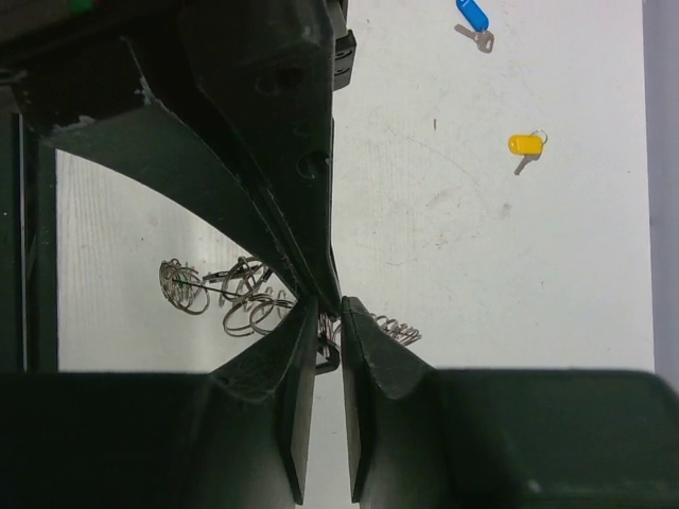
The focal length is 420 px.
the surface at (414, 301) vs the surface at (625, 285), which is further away My answer is the surface at (625, 285).
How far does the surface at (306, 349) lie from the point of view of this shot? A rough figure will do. About 0.10 m.
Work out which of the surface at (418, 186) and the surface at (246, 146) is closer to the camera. The surface at (246, 146) is closer.
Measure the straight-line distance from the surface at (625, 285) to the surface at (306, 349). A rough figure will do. Roughly 0.59 m in a straight line.
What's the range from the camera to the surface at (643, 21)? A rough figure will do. Somewhere near 0.59 m.
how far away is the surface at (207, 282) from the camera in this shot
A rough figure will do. It's roughly 0.35 m from the lens.
